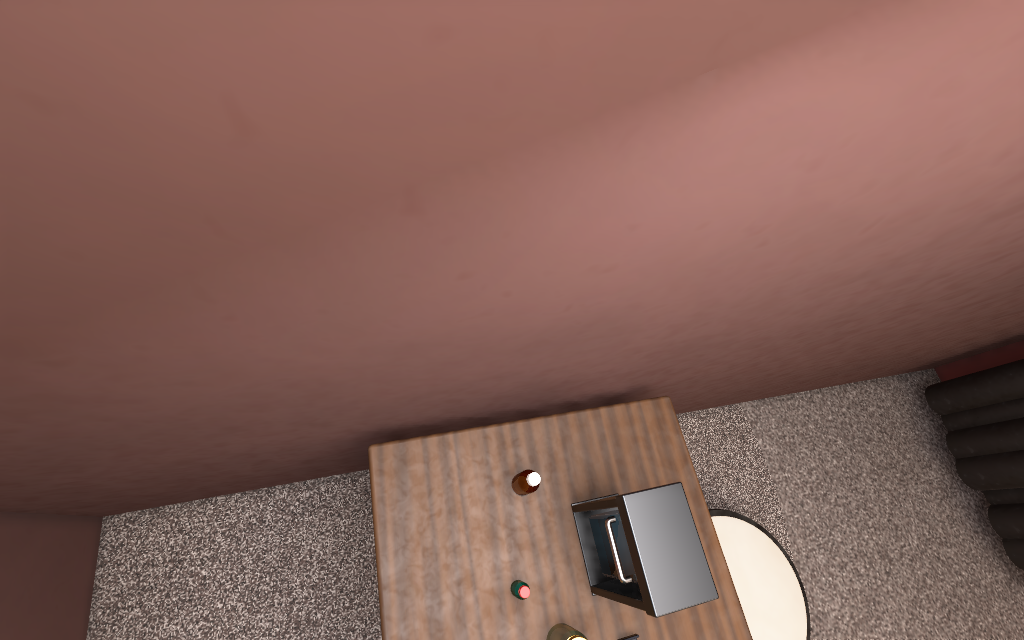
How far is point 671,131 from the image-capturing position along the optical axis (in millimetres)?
402

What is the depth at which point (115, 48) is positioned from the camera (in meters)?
0.252

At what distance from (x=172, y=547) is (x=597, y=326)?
6.045 ft

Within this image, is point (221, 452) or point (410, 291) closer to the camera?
point (410, 291)

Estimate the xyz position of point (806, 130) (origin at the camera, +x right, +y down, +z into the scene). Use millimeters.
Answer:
(286, -184, 438)

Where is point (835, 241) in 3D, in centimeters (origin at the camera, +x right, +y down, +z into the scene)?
(50.0, -12.1, 69.8)

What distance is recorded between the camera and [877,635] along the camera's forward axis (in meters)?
2.053

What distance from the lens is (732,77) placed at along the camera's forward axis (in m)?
0.359

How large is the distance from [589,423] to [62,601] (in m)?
1.764

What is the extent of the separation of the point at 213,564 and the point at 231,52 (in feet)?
6.573

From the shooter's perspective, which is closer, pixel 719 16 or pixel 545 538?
pixel 719 16

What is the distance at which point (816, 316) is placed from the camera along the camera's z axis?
3.573 feet

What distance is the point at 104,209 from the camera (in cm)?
35.4

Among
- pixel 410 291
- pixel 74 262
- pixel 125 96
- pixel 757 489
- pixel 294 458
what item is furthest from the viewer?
pixel 757 489

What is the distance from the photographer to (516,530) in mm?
1146

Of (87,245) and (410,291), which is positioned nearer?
(87,245)

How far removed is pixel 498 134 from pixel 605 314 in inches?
18.88

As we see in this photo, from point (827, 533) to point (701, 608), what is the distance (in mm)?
1524

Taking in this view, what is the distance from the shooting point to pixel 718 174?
1.560ft

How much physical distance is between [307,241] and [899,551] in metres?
3.047

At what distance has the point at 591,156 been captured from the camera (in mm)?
411

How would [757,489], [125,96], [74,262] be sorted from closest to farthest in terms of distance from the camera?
[125,96] → [74,262] → [757,489]

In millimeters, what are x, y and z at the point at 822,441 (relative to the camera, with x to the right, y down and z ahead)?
(1664, 651, 2421)
